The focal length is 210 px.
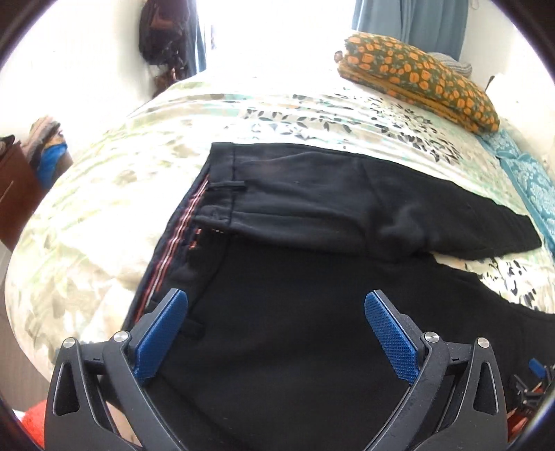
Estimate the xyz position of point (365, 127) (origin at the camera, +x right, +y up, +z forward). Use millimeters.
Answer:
(211, 239, 426)

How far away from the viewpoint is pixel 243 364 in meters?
0.128

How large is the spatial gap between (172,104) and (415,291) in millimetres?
646

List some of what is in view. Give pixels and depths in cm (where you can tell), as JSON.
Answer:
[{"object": "bed", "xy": [103, 222], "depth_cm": 22.2}, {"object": "orange-flowered cushion", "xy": [419, 81], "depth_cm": 61.2}, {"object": "window", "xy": [277, 30]}, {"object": "white wall", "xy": [69, 69]}]

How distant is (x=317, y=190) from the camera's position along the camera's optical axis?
241mm

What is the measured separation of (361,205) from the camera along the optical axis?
223 millimetres

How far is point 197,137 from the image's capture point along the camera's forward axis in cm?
35.6

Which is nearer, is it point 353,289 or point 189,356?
point 189,356

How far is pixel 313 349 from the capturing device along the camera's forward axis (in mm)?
138

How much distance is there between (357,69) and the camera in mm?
699

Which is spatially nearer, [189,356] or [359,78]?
[189,356]

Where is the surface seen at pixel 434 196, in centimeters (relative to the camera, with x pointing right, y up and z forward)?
(27.1, 5.7, 28.6)

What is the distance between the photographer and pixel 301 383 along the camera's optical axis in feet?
0.396

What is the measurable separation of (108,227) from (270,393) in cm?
26.2

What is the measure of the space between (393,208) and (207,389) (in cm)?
27.0

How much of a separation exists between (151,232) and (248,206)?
11.5cm

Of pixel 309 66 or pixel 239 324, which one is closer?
pixel 239 324

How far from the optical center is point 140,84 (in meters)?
1.518
